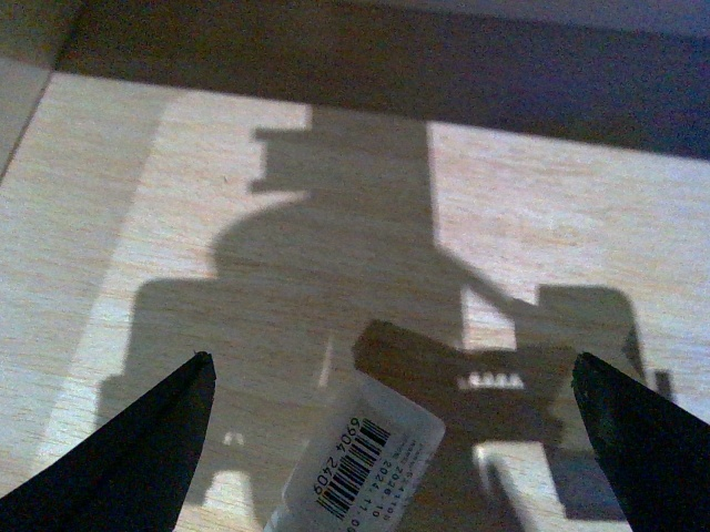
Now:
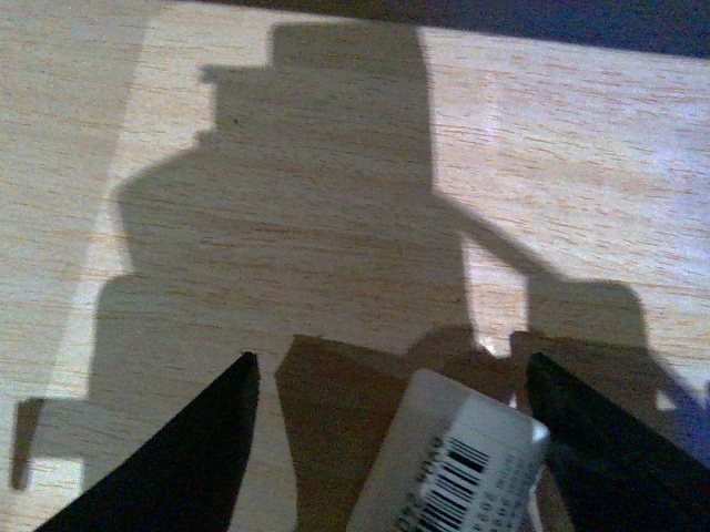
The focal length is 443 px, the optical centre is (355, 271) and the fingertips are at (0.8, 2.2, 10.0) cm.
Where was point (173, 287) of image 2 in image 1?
[167, 305]
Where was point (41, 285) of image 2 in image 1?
[67, 300]
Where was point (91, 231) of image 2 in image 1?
[110, 259]
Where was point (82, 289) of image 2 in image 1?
[98, 304]
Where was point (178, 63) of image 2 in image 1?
[186, 135]
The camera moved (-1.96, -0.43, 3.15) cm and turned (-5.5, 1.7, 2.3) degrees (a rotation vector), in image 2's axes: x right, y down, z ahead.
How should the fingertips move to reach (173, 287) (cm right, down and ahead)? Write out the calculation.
Match in image 1: (167, 305)
Lens distortion: small
Corrected for the turn = (167, 305) rotated by (5.5, -1.7, -2.3) degrees = (153, 270)
Parallax in x = 153 − 173 = -20 px
Pixels from centre = 153 − 355 = -202 px
Depth = (focal length × move right − pixels from centre × move ahead) / parallax = (443 × (-1.96) − (-202) × 3.15) / (-20) = (-868.28 − (-636.3)) / (-20) = -231.98 / (-20) = 11.6 cm
Right of the camera = (x − centre x) × depth / focal length = (173 − 355) × 11.6 / 443 = -4.8 cm
Down from the camera = (y − centre y) × depth / focal length = (287 − 271) × 11.6 / 443 = 0.4 cm
Offset = (right, down, depth) − fingertips = (-4.8, 0.4, 11.6) − (0.8, 2.2, 10.0) = (-5.6, -1.8, 1.6) cm
Between the fingers? no
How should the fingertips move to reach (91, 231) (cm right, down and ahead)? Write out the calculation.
Match in image 1: (110, 259)
Lens distortion: small
Corrected for the turn = (110, 259) rotated by (5.5, -1.7, -2.3) degrees = (90, 226)
Parallax in y = 226 − 231 = -5 px, too small to triangulate
Estimated depth ≈ 11.7 cm
Right of the camera = (x − centre x) × depth / focal length = (91 − 355) × 11.7 / 443 = -7.0 cm
Down from the camera = (y − centre y) × depth / focal length = (231 − 271) × 11.7 / 443 = -1.1 cm
Offset = (right, down, depth) − fingertips = (-7.0, -1.1, 11.7) − (0.8, 2.2, 10.0) = (-7.8, -3.3, 1.7) cm
Between the fingers? no
